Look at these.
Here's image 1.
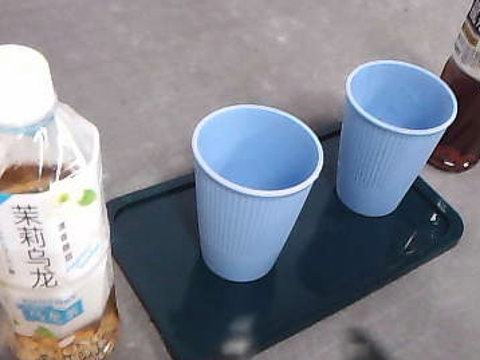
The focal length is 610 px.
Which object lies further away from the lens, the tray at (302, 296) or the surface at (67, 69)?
The surface at (67, 69).
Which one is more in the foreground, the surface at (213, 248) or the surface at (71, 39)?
The surface at (213, 248).
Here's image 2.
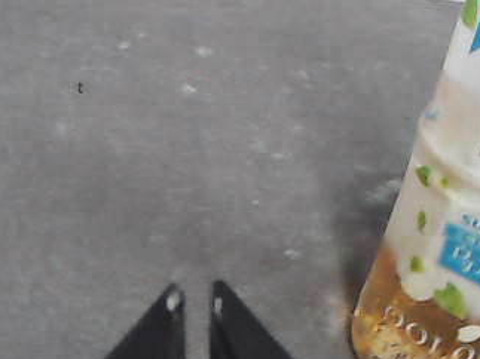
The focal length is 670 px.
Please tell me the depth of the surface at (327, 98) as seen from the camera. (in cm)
49.9 cm.
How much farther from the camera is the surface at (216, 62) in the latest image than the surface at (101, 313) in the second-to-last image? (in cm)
16.6 cm.
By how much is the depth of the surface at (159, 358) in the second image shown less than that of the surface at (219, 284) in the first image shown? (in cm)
34.5 cm.
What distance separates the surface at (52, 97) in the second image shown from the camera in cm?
43.7 cm.
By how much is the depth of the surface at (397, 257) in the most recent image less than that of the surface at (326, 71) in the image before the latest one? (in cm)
38.1 cm.
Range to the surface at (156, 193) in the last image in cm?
36.7 cm.
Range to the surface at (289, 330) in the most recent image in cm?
30.1 cm.
